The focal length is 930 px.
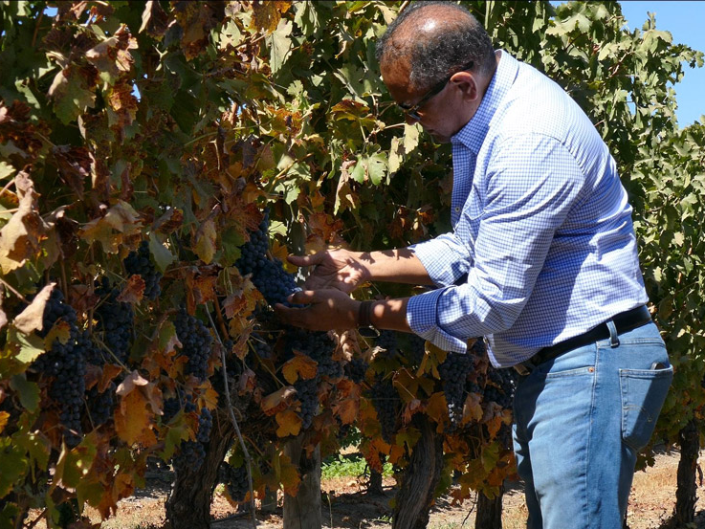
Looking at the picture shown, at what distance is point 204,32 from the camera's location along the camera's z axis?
2.13 m

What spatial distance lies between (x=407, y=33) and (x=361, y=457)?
50.9 feet

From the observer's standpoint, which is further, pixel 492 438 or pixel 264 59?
pixel 492 438

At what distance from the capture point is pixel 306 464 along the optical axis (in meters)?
4.23

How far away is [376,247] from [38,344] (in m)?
2.68

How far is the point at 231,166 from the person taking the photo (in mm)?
2858

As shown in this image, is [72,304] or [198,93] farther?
[198,93]

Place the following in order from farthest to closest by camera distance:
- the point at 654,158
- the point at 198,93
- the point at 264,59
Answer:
the point at 654,158 > the point at 264,59 > the point at 198,93

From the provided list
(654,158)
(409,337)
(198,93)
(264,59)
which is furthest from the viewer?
(654,158)

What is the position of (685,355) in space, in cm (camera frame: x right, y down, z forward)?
(299, 82, 830)

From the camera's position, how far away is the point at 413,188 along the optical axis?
4.17 m

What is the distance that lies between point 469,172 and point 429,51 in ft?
1.42

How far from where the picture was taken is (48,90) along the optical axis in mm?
1989

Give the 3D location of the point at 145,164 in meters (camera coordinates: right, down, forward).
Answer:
(-0.54, -0.26, 2.45)

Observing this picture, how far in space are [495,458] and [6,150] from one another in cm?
356

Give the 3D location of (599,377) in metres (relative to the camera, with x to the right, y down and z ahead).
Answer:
(0.63, 0.29, 2.37)

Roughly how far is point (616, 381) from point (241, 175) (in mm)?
1282

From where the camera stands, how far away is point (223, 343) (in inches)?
114

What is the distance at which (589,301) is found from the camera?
94.4 inches

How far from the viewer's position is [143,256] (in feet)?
7.80

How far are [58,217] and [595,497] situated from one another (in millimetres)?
1457

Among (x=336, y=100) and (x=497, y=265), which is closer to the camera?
(x=497, y=265)

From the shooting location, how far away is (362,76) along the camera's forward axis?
12.0 ft
